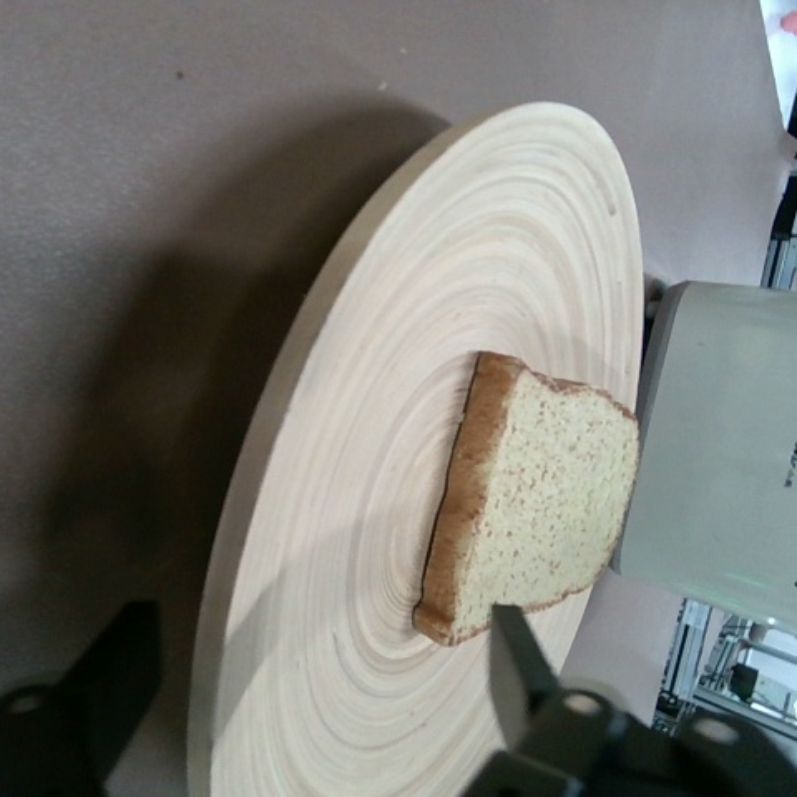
1. How far do I shift left or right to line up with the round beige plate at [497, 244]? I need it in mm. Positive means right.
+57
2. How far in the gripper's pointing direction does the round beige plate lie beyond the fingertips? I need it in mm.
72
3. Report the round beige plate's offset above or below the gripper's aim line in the gripper's own frame. I need it in mm. Use signs: + is up.
+113
